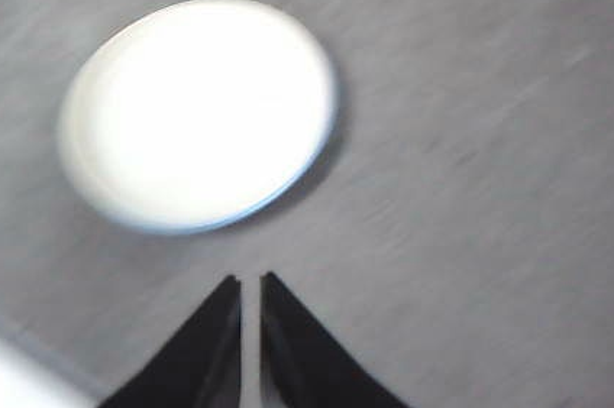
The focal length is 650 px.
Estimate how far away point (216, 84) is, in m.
0.531
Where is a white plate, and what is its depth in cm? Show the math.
Location: (196, 116)
Edge pixels: (79, 193), (313, 37)
Size in pixels = sqrt((313 - 79)**2 + (193 - 37)**2) = 281 px
Actual size ~ 22.3 cm
Depth = focal length * actual size / size in pixels = 650 * 22.3 / 281 = 51.6 cm
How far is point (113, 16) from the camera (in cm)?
61.4
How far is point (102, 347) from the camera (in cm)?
44.1
